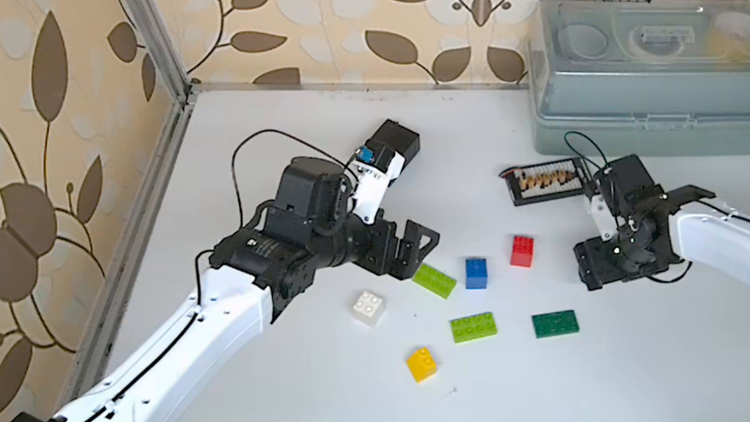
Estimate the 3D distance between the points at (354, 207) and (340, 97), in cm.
53.0
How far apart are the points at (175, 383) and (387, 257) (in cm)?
28.5
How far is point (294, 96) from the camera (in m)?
1.239
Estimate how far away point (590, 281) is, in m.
0.870
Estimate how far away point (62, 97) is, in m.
0.910
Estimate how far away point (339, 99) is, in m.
1.218
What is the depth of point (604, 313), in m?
0.932
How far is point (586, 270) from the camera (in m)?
0.869
